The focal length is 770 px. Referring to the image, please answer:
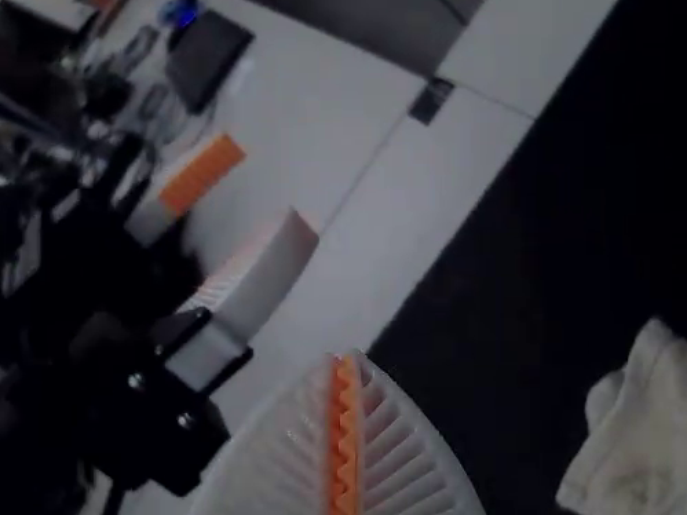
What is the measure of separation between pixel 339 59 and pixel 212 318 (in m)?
0.753

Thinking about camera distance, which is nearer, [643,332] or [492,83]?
[643,332]

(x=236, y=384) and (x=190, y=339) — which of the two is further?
(x=236, y=384)

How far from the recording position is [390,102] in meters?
0.775

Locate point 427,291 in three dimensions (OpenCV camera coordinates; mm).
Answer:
(63, 25, 572)

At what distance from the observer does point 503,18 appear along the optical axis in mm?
677

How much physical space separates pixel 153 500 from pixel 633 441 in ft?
2.030

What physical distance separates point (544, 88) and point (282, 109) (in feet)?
1.564

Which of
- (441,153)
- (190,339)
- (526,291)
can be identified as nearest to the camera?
(190,339)

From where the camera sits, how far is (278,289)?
22.8cm

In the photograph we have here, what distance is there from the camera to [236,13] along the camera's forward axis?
1.404m

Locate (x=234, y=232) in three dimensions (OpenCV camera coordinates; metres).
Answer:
(-0.135, -0.031, 0.941)

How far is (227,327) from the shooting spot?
0.717 ft

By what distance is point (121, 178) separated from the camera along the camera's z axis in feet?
4.967

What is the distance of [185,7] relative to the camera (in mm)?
1587

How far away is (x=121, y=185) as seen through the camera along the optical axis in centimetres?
149.0

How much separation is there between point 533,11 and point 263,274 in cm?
51.4

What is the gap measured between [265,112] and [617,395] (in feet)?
2.616

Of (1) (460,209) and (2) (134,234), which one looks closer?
(2) (134,234)

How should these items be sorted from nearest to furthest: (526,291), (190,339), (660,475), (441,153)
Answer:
(190,339)
(660,475)
(526,291)
(441,153)

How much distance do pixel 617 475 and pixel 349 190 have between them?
1.599ft

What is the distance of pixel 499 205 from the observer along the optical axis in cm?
54.8

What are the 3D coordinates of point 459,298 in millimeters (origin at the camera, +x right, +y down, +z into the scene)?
(82, 29, 540)
